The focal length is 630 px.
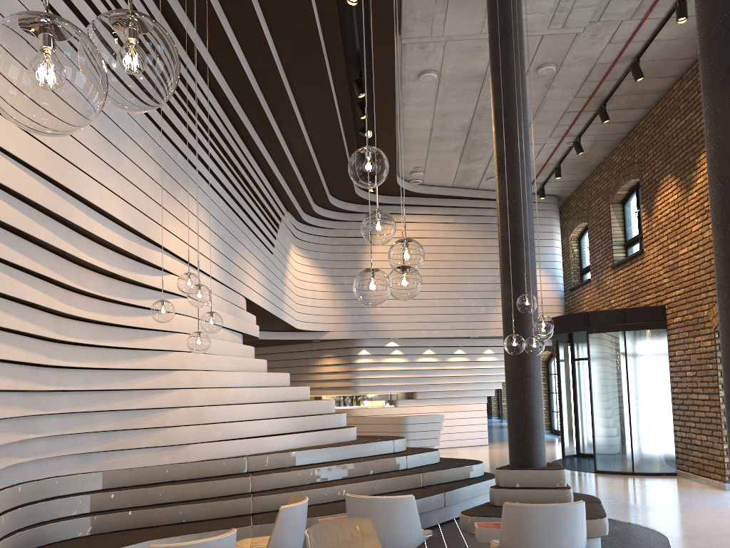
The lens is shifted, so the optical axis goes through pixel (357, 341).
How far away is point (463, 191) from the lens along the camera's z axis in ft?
47.9

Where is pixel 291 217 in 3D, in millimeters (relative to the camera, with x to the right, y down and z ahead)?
(-1369, -2581, 13084)

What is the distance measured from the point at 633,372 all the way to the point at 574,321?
1343 millimetres

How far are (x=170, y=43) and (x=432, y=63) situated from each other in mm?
8695

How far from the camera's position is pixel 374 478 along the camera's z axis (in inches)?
279

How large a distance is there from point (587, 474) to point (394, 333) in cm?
541

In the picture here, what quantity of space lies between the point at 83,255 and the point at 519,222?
13.9ft

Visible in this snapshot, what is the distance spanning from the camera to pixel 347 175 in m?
12.4

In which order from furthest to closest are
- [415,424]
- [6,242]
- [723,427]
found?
[415,424]
[723,427]
[6,242]

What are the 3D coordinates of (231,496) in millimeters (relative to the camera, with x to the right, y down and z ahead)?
(-1243, 1515, 6181)

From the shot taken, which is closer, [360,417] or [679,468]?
[679,468]

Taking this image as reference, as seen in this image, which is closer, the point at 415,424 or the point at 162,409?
the point at 162,409

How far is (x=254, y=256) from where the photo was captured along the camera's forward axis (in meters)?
9.37

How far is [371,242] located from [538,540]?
7.97 feet

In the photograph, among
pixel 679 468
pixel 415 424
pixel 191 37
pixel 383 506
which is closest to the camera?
pixel 383 506

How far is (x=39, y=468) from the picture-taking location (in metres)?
5.14

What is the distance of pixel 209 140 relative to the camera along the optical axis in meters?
7.36

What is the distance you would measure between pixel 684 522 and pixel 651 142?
6.77m

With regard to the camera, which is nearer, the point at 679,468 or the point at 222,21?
the point at 222,21

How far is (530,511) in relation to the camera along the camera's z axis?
418cm

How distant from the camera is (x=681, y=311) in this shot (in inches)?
387

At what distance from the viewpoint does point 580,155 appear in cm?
1274

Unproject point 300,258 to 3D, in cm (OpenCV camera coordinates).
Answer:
(-125, -182, 1371)
